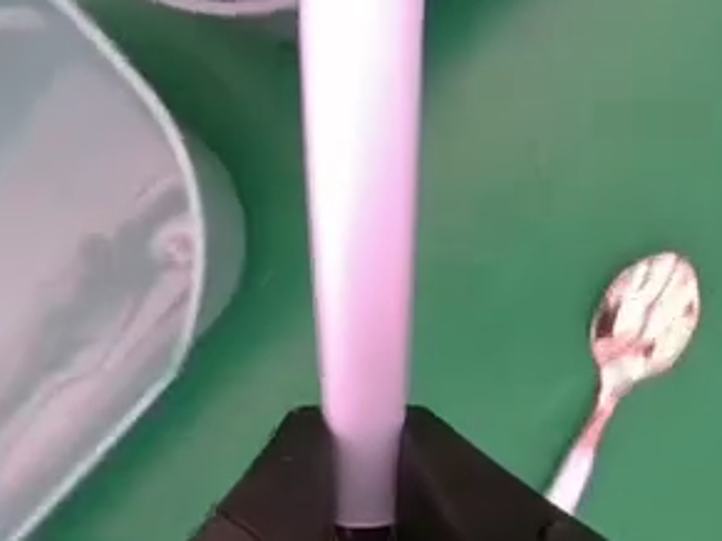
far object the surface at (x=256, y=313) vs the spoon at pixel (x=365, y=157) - the surface at (x=256, y=313)
